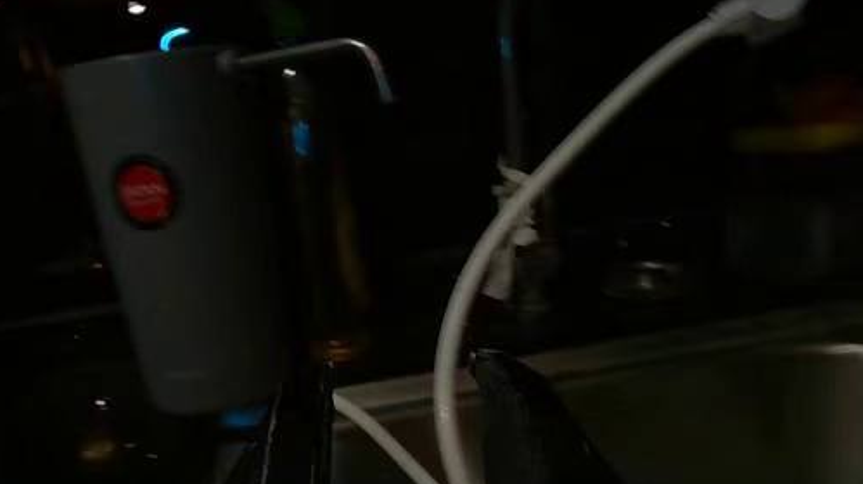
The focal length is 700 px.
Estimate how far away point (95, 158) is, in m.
0.443
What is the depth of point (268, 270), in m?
0.471
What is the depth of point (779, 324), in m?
0.451
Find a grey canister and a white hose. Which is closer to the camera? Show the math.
Grey canister: pixel (168, 128), depth ≈ 42.8 cm
White hose: pixel (734, 9), depth ≈ 38.7 cm
Depths: 38.7 < 42.8
Closer to the camera: white hose
